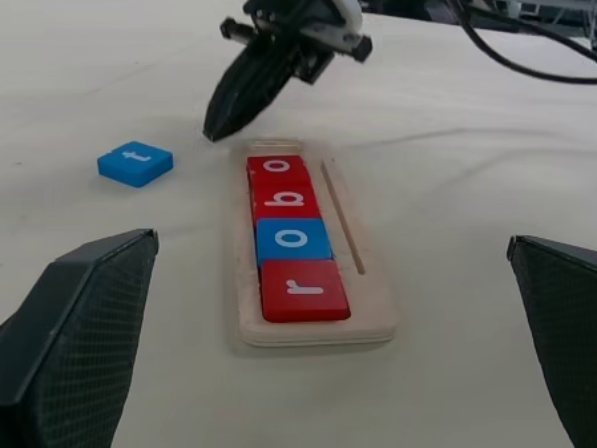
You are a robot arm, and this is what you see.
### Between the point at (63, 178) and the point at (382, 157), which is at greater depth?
The point at (382, 157).

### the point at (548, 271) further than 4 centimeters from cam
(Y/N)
Y.

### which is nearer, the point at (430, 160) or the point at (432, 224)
The point at (432, 224).

